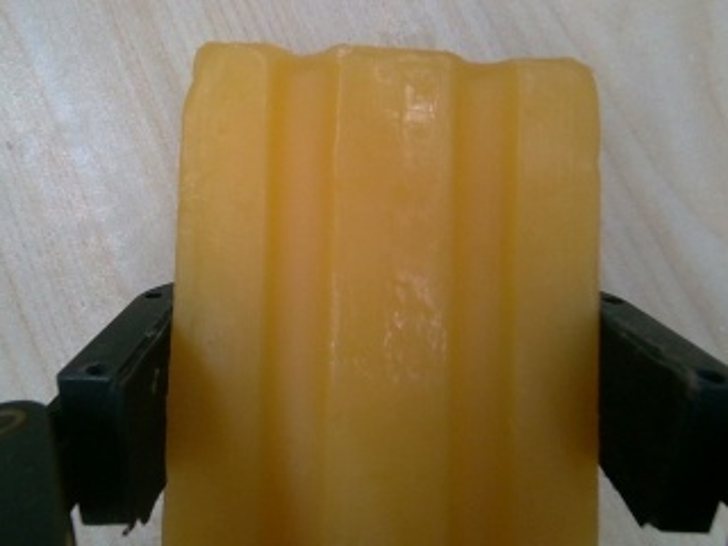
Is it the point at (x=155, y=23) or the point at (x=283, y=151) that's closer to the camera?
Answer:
point at (x=283, y=151)
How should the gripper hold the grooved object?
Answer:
Hold it by its two opposite sides with a firm, even grip, since its surface looks smooth and may be slippery.
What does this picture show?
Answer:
A yellow-orange, slightly shiny block with two grooves running along it sits between two black gripper fingers, above a pale wood-grain surface.
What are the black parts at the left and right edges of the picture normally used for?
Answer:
They look like gripper fingers, which are used for grasping and holding objects.
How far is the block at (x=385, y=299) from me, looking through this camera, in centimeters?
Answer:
6.8
